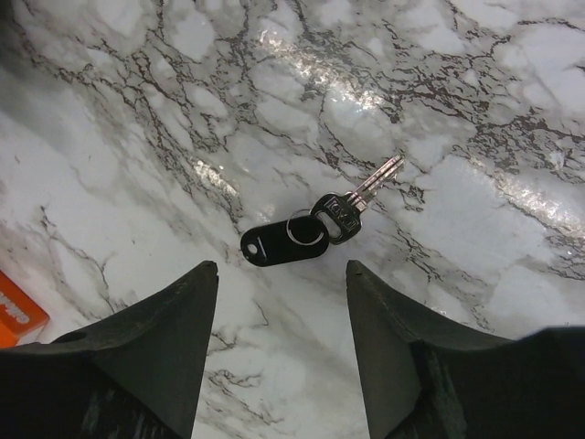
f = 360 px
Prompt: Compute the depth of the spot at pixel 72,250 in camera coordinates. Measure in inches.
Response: roughly 8.9 in

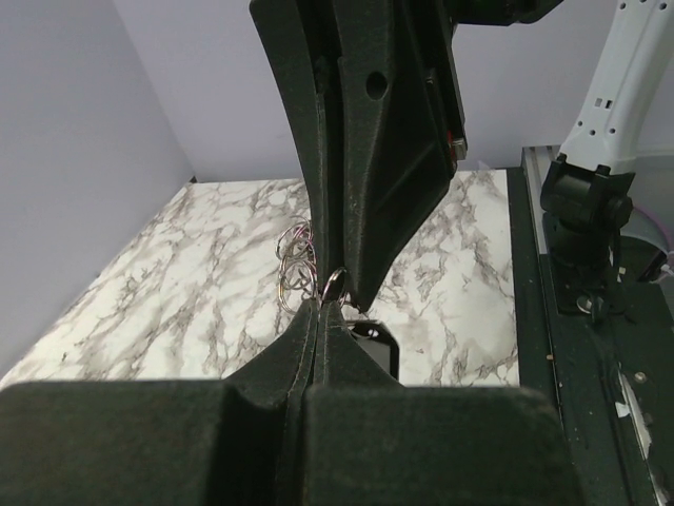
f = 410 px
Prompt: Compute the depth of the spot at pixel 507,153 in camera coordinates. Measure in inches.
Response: roughly 31.2 in

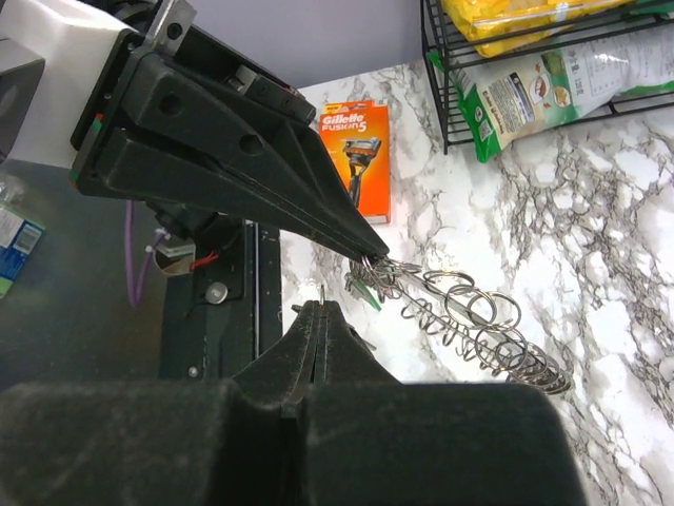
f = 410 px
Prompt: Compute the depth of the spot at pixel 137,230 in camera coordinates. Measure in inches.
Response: roughly 24.4 in

